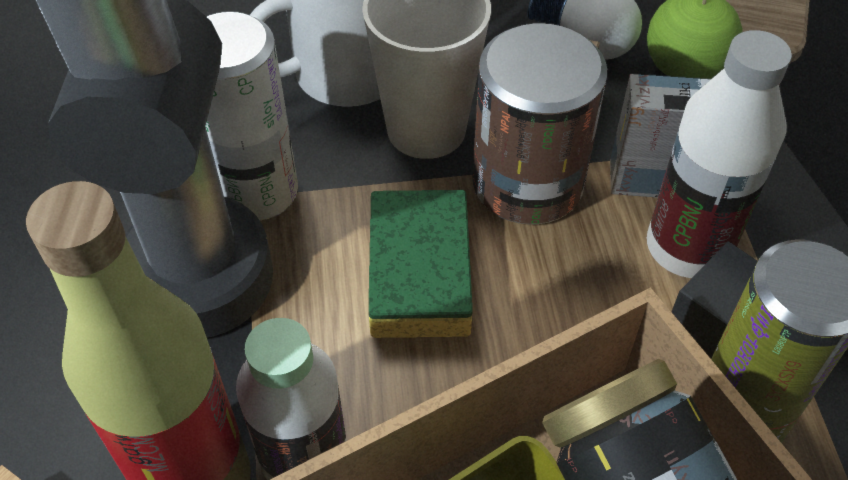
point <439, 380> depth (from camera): 56.1 centimeters
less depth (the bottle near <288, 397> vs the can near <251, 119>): the bottle
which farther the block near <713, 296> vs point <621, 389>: the block near <713, 296>
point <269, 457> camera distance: 48.8 centimeters
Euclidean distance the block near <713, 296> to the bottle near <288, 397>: 24.7 centimeters
